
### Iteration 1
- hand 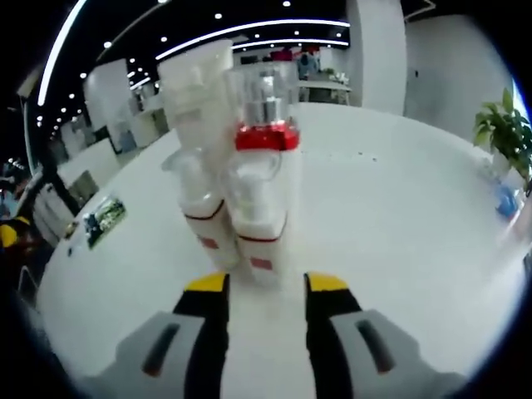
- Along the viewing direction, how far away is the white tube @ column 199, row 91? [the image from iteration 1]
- It's about 8.6 cm away.
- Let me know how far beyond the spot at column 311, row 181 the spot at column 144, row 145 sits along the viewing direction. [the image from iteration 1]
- 256.2 cm farther.

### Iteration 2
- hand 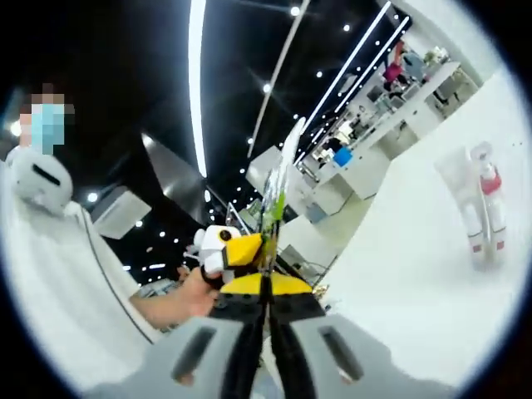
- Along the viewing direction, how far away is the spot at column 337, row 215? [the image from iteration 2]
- It's 350.6 cm away.

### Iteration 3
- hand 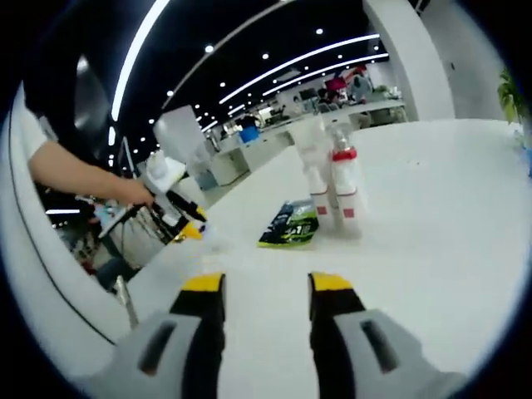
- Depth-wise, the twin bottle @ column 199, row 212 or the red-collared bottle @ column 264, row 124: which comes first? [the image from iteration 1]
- The nearer one is the red-collared bottle.
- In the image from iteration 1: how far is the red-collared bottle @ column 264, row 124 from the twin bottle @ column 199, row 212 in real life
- Around 6.9 cm.
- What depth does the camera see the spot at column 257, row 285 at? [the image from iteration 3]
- Estimated at 24.2 cm.
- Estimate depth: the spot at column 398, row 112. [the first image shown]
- The camera is 174.4 cm from the spot at column 398, row 112.
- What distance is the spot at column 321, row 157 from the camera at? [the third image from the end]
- About 31.4 cm from the camera.
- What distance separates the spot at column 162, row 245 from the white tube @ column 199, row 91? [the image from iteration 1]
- Around 18.8 cm, point to point.
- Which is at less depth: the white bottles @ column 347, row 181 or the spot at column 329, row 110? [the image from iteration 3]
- That would be the white bottles @ column 347, row 181.
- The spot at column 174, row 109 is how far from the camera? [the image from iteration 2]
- Its depth is about 192.3 cm.
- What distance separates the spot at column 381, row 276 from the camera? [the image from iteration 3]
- Approximately 16.5 cm.
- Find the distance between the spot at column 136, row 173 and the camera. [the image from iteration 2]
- It's 215.6 cm away.
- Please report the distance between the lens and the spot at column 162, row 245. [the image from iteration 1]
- 18.9 cm.
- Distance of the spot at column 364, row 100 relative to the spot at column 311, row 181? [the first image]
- Somewhere around 239.5 cm.
